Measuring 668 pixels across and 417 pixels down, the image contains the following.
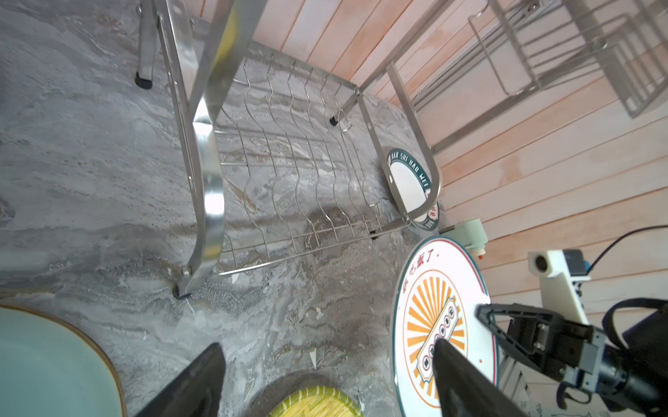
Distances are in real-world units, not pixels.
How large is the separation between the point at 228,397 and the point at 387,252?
0.321m

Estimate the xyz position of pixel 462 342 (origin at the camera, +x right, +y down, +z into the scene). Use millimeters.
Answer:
(150, 146, 281)

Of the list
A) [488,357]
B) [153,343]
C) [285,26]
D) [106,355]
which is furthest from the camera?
[285,26]

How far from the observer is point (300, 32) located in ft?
1.570

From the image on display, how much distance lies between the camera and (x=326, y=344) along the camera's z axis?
1.001 feet

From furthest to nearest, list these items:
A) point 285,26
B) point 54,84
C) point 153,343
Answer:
point 285,26 > point 54,84 > point 153,343

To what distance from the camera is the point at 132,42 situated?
0.289 m

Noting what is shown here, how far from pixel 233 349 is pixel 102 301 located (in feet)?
0.383

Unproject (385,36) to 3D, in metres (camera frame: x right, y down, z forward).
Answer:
(0.115, -0.363, 0.560)

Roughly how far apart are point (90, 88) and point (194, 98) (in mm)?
216

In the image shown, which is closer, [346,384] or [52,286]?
[52,286]

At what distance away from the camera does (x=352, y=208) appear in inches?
17.22

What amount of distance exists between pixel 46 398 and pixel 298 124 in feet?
1.299

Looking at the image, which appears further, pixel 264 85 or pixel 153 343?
pixel 264 85

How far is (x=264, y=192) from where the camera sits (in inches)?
12.94

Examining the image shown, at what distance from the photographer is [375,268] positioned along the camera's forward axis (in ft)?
1.369

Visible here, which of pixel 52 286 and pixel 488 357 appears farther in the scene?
pixel 488 357

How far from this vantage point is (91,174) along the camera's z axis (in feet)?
0.708

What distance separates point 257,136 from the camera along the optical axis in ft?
1.168

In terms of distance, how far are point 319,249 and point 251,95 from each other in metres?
0.247

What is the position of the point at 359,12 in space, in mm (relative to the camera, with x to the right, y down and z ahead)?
(50, -361, 489)

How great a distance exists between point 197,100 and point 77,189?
178 millimetres

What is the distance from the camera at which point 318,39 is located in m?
0.505
